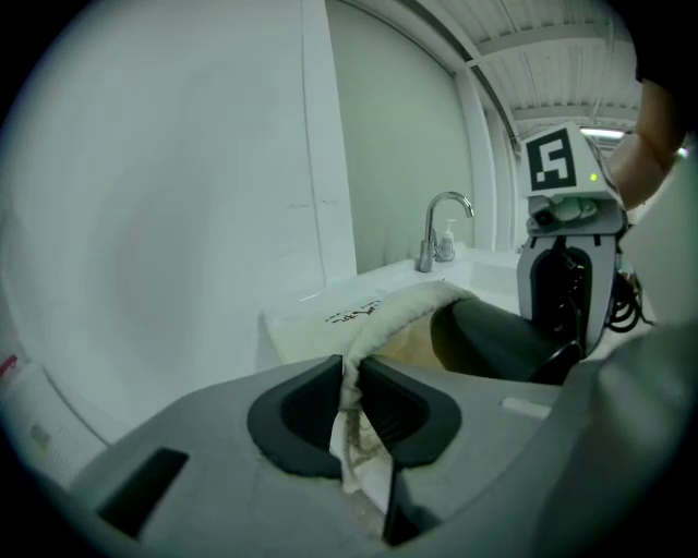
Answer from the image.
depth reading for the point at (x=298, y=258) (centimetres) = 34
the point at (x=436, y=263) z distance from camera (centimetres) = 61
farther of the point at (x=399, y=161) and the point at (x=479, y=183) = point at (x=479, y=183)
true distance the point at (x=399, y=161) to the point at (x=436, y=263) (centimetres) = 49
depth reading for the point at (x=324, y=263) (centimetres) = 38
